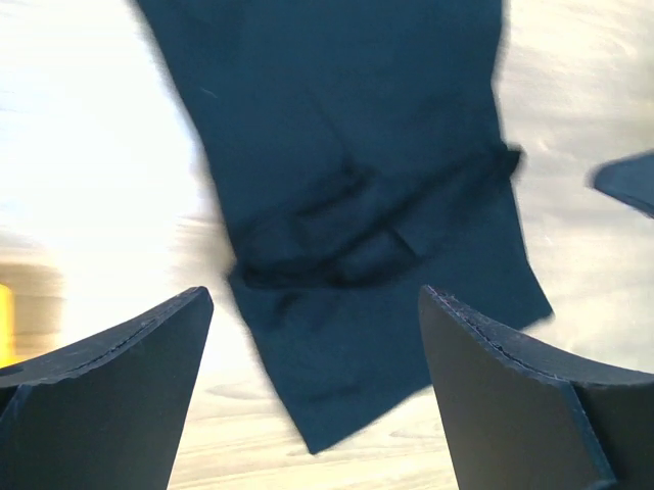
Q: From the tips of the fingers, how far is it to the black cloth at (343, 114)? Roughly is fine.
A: ~7 inches
